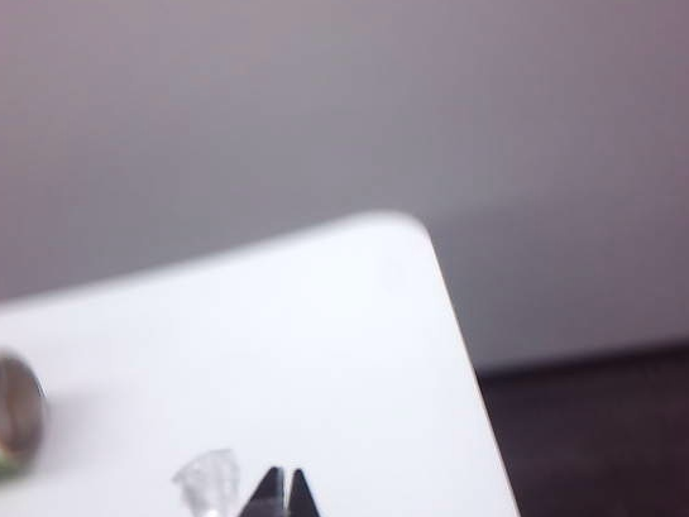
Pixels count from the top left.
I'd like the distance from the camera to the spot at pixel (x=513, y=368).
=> Approximately 117.9 cm
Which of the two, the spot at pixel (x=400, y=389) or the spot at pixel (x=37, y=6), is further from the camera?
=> The spot at pixel (x=37, y=6)
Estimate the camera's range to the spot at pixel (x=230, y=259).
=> Approximately 48.0 cm
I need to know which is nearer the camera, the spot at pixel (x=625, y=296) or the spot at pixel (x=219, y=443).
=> The spot at pixel (x=219, y=443)
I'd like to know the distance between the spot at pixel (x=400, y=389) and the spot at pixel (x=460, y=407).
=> Approximately 3.7 cm
